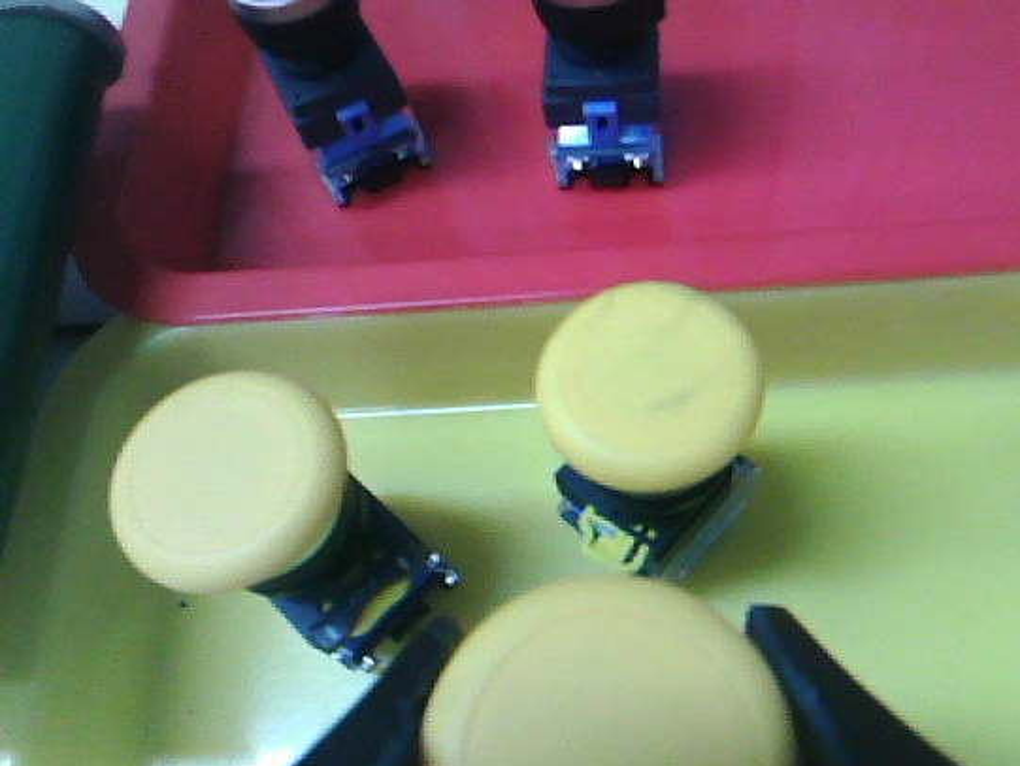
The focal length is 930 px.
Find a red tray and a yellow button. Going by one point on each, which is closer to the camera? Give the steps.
Red tray: pixel (856, 140), depth ≈ 25.9 cm
Yellow button: pixel (647, 376), depth ≈ 15.3 cm
Comparison: 15.3 < 25.9
Closer: yellow button
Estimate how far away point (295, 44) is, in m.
0.220
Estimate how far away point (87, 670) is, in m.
0.200
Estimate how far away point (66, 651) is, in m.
0.195
